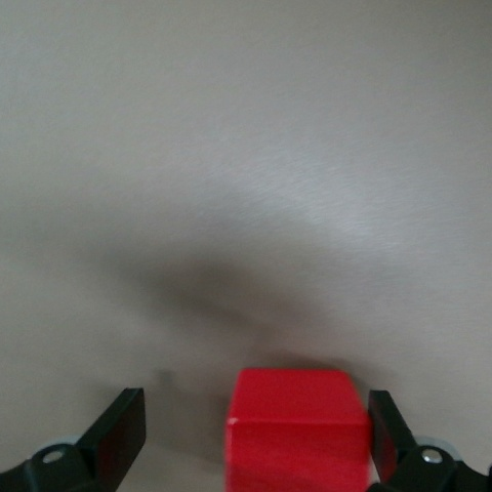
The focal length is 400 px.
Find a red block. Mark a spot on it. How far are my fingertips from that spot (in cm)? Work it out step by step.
Where the fingertips would meet: at (257, 400), depth ≈ 16.4 cm
Red block: at (297, 424), depth ≈ 13.1 cm
Forward = object depth - fingertip depth = 13.1 - 16.4 = -3.3 cm
Right of the fingertips ≈ 1.6 cm
Down from the fingertips ≈ -0.5 cm
Straight-line distance = √(forward² + right² + down²) = √((-3.3)² + 1.6² + (-0.5)²) = 3.7 cm
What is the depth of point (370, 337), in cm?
17.4
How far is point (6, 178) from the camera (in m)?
0.165
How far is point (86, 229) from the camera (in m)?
0.167
